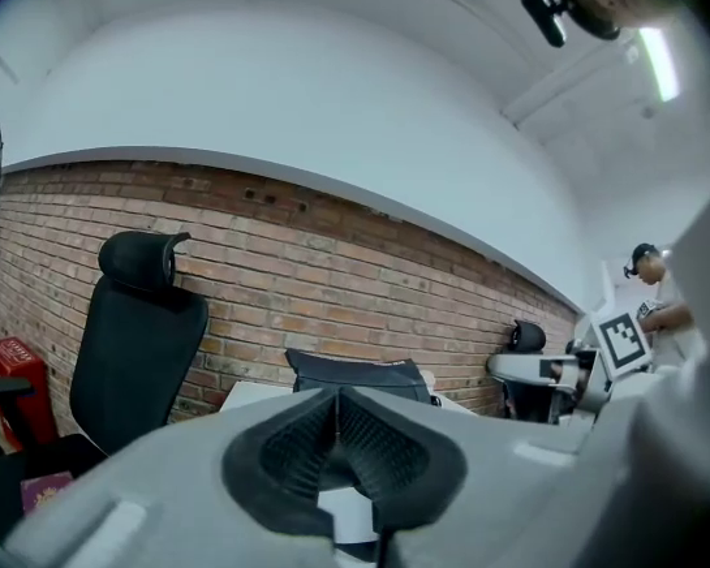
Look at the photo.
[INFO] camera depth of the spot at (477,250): 86.9 cm
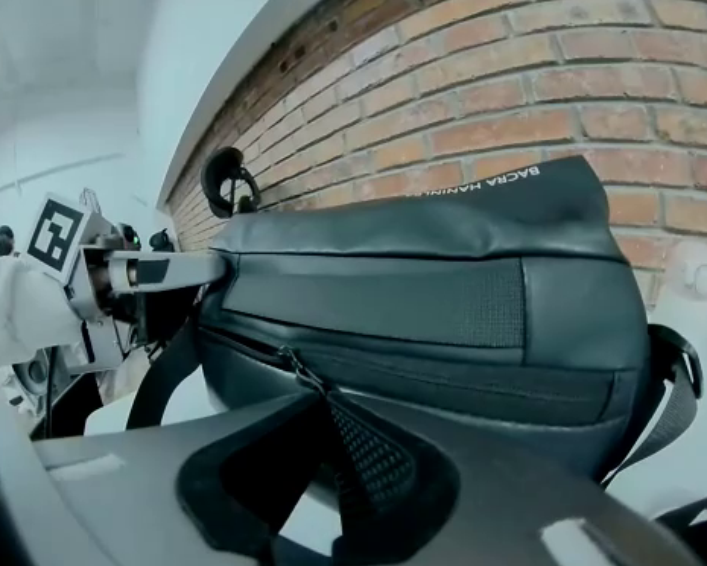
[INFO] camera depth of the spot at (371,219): 12.9 cm
